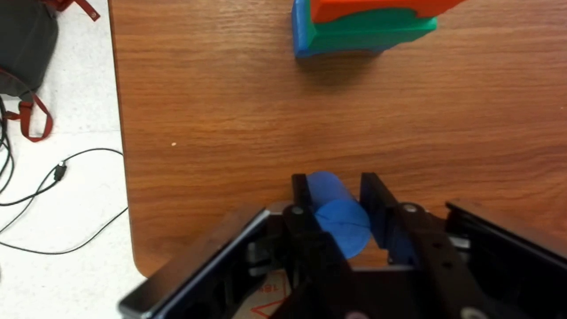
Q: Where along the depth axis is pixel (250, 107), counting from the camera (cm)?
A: Seen from the camera, pixel (250, 107) lies at a depth of 21.4 centimetres.
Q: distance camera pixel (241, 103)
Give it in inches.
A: From where the picture was taken, pixel (241, 103) is about 8.4 inches away.
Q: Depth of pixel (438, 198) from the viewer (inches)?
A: The camera is separated from pixel (438, 198) by 8.8 inches.
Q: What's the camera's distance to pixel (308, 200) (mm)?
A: Measured from the camera, pixel (308, 200) is 137 millimetres away.
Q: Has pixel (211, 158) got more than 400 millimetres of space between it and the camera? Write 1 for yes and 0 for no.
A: 0
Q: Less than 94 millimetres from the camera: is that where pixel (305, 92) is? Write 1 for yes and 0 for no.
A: 0
